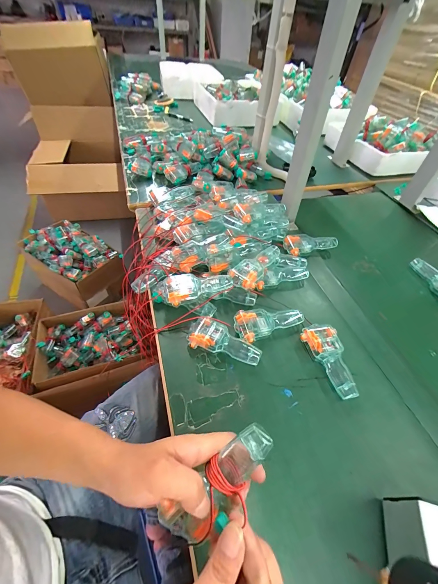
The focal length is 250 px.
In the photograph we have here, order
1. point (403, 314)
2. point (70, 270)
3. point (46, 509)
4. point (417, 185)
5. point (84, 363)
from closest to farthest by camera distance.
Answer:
point (46, 509) → point (403, 314) → point (417, 185) → point (84, 363) → point (70, 270)

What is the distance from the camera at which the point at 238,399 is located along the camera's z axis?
37.7 centimetres

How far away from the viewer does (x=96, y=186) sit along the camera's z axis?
1528 mm

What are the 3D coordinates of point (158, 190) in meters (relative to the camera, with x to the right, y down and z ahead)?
(-0.170, -0.286, 0.709)

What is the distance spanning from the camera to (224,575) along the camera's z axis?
0.183 m

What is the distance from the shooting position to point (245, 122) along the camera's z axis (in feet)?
3.466

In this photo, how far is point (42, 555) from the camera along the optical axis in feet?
0.966

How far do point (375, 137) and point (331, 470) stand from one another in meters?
1.052

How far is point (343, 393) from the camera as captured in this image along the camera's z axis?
375 millimetres

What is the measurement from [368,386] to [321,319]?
13.8 cm

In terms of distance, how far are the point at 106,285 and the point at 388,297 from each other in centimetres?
115.4

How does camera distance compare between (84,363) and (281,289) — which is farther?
(84,363)

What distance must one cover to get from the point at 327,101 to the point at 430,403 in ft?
1.769

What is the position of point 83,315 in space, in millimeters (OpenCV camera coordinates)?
(-539, 92, 992)

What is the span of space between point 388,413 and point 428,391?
8.8cm

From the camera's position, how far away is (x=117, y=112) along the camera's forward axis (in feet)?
3.815

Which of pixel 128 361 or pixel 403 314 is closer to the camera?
pixel 403 314

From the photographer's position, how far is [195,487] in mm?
204

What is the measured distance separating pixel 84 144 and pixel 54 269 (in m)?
1.333

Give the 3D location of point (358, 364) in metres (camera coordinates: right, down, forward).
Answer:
(0.235, 0.122, 0.422)

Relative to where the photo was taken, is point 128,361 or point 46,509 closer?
point 46,509

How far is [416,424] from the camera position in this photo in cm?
36.2

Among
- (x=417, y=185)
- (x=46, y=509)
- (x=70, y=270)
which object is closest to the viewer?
(x=46, y=509)
